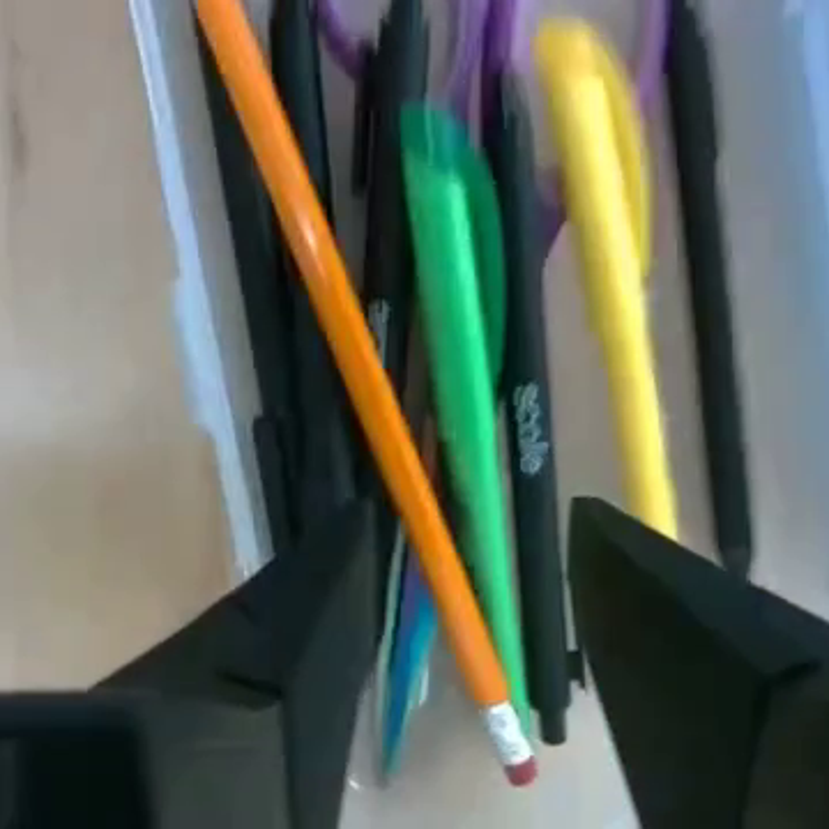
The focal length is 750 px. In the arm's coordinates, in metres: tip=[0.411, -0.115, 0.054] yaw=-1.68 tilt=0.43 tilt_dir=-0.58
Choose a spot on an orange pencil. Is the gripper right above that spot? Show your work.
Orange pencil: pixel (351, 367)
Spot straight below the gripper: (444, 520)
Error right in the image ≈ -0.017 m
Error up in the image ≈ 0.027 m
Image right, in the arm's axes = (cos(yaw), sin(yaw)) = (cos(-1.68), sin(-1.68)) = (-0.109, -0.994)
Image up, in the arm's axes = (-sin(yaw), cos(yaw)) = (0.994, -0.109)
Move = error right × image right + error up × image up = -0.017 × (-0.109, -0.994) + 0.027 × (0.994, -0.109) = (0.029, 0.014) m
New position = tip + move = (0.411, -0.115) + (0.029, 0.014) = (0.440, -0.101) m
Length of the move = √(0.029² + 0.014²) = 0.032 m
Lined up (within 0.02 m)? 0.032 ≥ 0.02, so no
